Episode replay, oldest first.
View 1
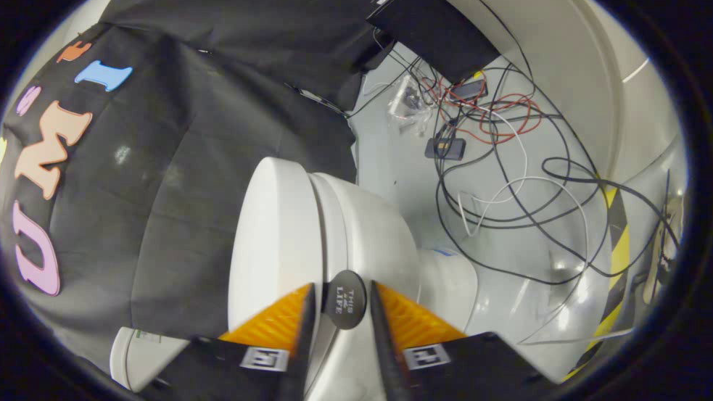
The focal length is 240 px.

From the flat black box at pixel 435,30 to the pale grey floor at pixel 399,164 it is 0.491 meters.
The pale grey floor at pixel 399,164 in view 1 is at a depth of 0.761 meters.
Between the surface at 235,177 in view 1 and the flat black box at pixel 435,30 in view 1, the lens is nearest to the flat black box at pixel 435,30 in view 1.
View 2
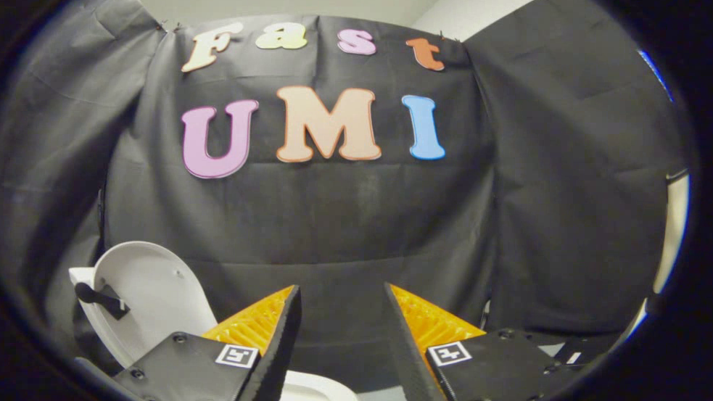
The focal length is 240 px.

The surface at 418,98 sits 0.852 meters from the camera.
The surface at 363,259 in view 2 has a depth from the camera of 0.757 meters.
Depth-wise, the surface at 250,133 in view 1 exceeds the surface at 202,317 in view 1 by 0.295 meters.
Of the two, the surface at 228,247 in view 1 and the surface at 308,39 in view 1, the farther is the surface at 308,39 in view 1.
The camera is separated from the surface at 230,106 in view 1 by 0.749 meters.
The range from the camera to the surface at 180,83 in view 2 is 0.643 meters.
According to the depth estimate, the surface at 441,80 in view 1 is 0.638 meters from the camera.
